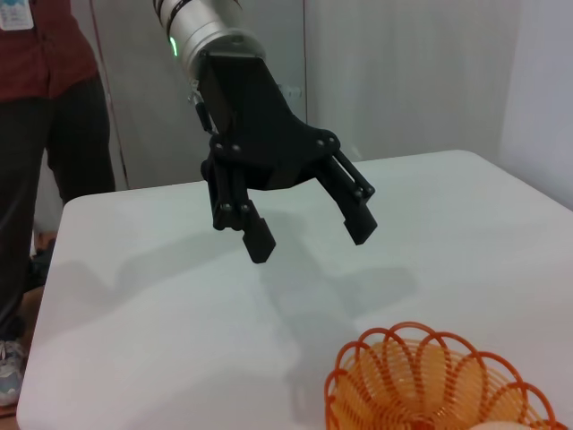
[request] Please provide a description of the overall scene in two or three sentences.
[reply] A robotic arm with a black two-fingered gripper is positioned above a white table. An orange woven basket with a looped rim sits at the lower right, with a pale object partly visible at the bottom edge. A person in dark trousers and a reddish top stands at the left, in front of a light grey wall.
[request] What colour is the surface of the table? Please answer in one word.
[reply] White
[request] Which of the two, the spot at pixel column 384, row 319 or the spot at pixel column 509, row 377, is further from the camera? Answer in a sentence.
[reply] My answer is the spot at pixel column 384, row 319.
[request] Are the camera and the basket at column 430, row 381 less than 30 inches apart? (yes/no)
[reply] yes
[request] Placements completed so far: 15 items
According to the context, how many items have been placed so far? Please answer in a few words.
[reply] 15 items
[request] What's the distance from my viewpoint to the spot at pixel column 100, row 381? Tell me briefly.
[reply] Roughly 17 inches from the viewpoint.
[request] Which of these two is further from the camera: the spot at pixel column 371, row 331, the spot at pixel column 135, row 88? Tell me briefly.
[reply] Farther: the spot at pixel column 135, row 88
